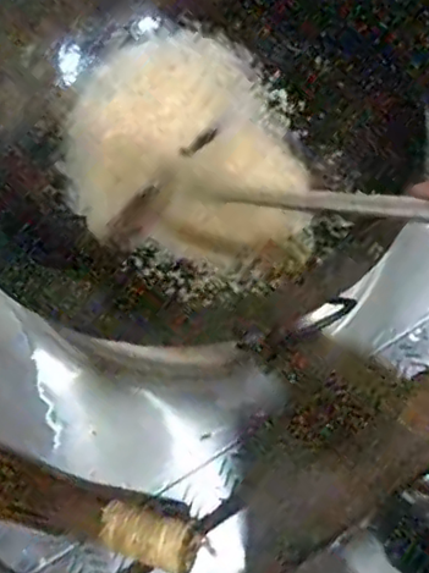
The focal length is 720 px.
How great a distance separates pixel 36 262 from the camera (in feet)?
2.464

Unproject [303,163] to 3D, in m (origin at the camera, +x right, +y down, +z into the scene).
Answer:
(0.100, -0.138, 0.793)

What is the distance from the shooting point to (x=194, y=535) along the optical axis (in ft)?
2.280

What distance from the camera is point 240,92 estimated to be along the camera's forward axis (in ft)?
2.712

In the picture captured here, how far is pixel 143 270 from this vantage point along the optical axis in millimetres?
753

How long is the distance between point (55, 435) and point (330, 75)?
2.083 ft

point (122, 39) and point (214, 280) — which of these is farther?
point (122, 39)

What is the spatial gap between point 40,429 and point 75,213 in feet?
1.377

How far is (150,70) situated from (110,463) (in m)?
0.584

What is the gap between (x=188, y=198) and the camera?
0.804m

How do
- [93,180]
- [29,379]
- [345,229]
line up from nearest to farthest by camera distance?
[345,229], [93,180], [29,379]

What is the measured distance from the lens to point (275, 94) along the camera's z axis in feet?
2.690

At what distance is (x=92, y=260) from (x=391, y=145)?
356mm

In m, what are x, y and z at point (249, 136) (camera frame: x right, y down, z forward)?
(0.041, -0.173, 0.819)

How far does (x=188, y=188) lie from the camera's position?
0.809m

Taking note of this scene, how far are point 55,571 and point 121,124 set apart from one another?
46.9 cm

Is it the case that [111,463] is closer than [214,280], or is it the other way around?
[214,280]

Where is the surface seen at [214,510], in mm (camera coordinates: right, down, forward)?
(1, 226, 755)

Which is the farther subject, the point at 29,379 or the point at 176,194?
the point at 29,379

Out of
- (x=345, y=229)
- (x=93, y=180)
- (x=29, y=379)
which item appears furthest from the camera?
(x=29, y=379)

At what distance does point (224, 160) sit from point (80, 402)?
0.465 m

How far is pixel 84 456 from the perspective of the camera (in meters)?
1.086

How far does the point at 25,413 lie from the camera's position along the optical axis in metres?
1.050
